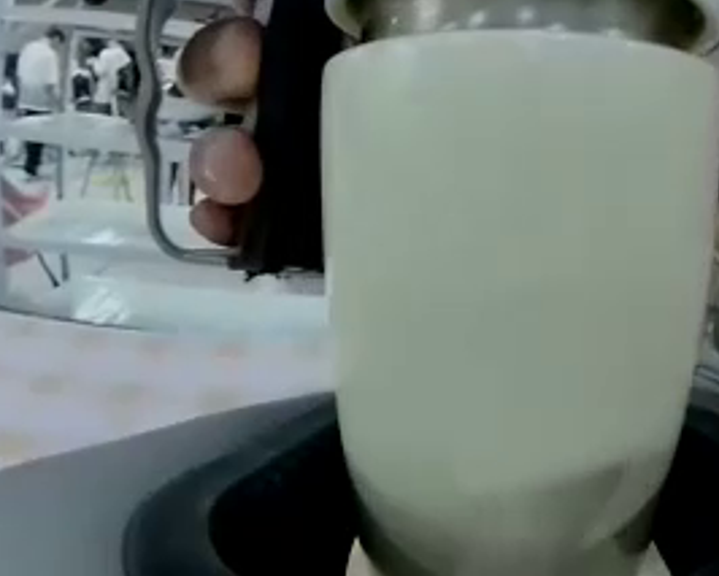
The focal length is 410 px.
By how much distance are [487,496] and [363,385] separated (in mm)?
24

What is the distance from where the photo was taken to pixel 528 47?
34 millimetres

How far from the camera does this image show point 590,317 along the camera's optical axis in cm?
4.3

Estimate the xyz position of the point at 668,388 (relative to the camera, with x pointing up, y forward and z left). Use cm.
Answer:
(-1.7, 4.9, -4.3)

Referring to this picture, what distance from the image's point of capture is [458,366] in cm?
5.1

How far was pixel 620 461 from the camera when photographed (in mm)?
52

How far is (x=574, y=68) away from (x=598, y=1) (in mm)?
12

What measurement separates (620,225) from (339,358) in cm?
4.8

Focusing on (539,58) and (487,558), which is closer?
(539,58)

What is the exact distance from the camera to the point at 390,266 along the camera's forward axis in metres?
0.05

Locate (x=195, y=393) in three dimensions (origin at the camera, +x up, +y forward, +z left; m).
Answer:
(-0.086, 0.348, 0.133)

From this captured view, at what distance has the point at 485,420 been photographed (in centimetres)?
5.2

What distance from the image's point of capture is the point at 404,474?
0.06 meters

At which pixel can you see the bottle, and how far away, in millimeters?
(512, 288), 44 millimeters

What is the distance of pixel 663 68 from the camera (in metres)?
0.03

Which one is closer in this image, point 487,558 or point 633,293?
point 633,293

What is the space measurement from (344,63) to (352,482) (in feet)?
0.24
